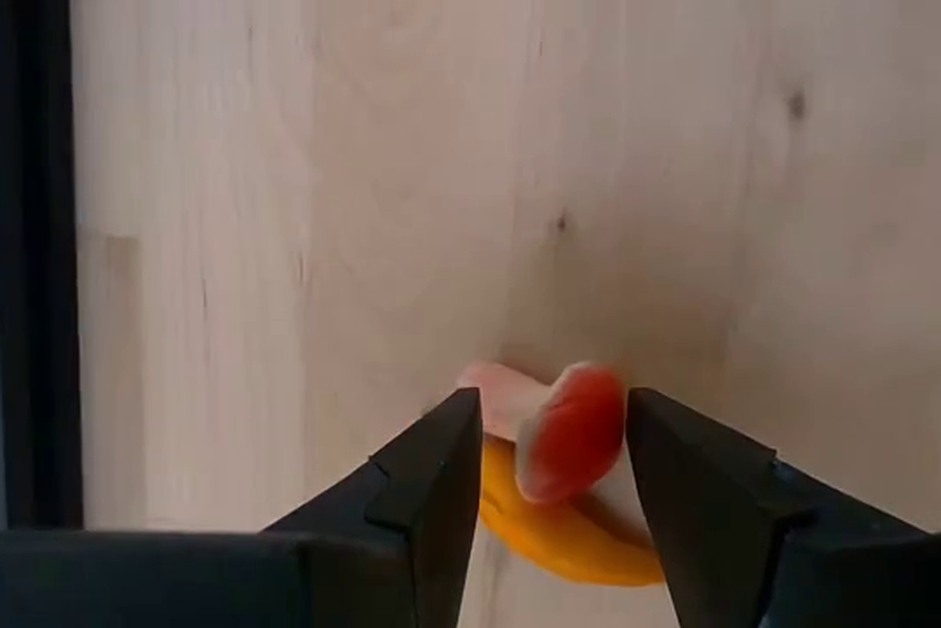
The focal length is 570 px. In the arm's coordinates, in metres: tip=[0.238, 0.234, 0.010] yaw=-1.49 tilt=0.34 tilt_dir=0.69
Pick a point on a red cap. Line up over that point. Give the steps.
Red cap: pixel (598, 419)
Spot straight below the gripper: (563, 418)
Offset right in the picture ≈ 0.006 m
Offset up in the picture ≈ 0.000 m
Picture right, in the arm's axes = (cos(yaw), sin(yaw)) = (cos(-1.49), sin(-1.49)) = (0.081, -0.997)
Picture up, in the arm's axes = (-sin(yaw), cos(yaw)) = (0.997, 0.081)
Move = offset right × picture right + offset up × picture up = 0.006 × (0.081, -0.997) + 0.000 × (0.997, 0.081) = (0.000, -0.006) m
New position = tip + move = (0.238, 0.234) + (0.000, -0.006) = (0.238, 0.228) m
Distance to move = √(0.000² + (-0.006)²) = 0.006 m
Already lined up (within 0.02 m)? 0.006 < 0.02, so yes
